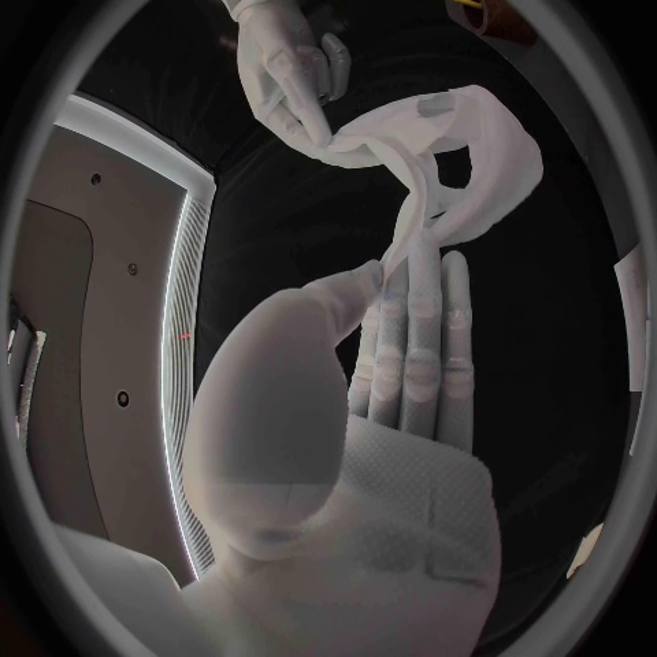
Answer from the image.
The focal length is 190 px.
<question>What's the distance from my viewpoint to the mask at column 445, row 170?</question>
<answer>It's roughly 39.7 cm from the lens.</answer>
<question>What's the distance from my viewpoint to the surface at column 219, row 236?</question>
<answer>It's roughly 107.3 cm from the lens.</answer>
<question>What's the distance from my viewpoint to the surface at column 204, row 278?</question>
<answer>It's roughly 114.0 cm from the lens.</answer>
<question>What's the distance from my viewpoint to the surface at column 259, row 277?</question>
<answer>It's roughly 79.4 cm from the lens.</answer>
